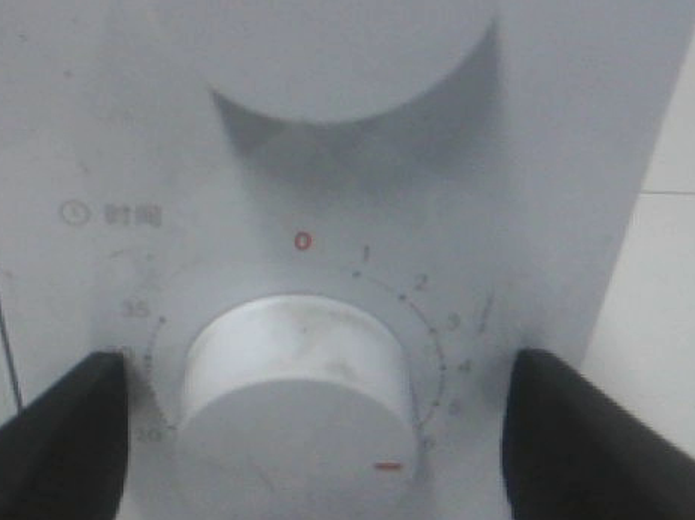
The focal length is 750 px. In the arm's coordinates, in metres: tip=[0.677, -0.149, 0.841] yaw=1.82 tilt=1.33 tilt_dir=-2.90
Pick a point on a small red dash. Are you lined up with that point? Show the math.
Small red dash: at (387, 466)
Where the gripper would land if lowered straight down: (317, 402)
Error right in the image: about 0.011 m
Error up in the image: about -0.011 m
Image right, in the arm's axes = (cos(yaw), sin(yaw)) = (cos(1.82), sin(1.82)) = (-0.247, 0.969)
Image up, in the arm's axes = (-sin(yaw), cos(yaw)) = (-0.969, -0.247)
Move = error right * image right + error up * image up = 0.011 * (-0.247, 0.969) + (-0.011) * (-0.969, -0.247) = (0.008, 0.013) m
New position = tip + move = (0.677, -0.149) + (0.008, 0.013) = (0.685, -0.136) m
Distance to move = sqrt(0.008^2 + 0.013^2) = 0.015 m
Lined up (within 0.02 m)? 0.015 < 0.02, so yes
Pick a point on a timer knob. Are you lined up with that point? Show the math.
Timer knob: at (297, 394)
Where the gripper would land if lowered straight down: (317, 402)
Error right in the image: about -0.003 m
Error up in the image: about -0.009 m
Image right, in the arm's axes = (cos(yaw), sin(yaw)) = (cos(1.82), sin(1.82)) = (-0.247, 0.969)
Image up, in the arm's axes = (-sin(yaw), cos(yaw)) = (-0.969, -0.247)
Move = error right * image right + error up * image up = -0.003 * (-0.247, 0.969) + (-0.009) * (-0.969, -0.247) = (0.009, -0.001) m
New position = tip + move = (0.677, -0.149) + (0.009, -0.001) = (0.686, -0.150) m
Distance to move = sqrt(0.009^2 + (-0.001)^2) = 0.009 m
Lined up (within 0.02 m)? 0.009 < 0.02, so yes
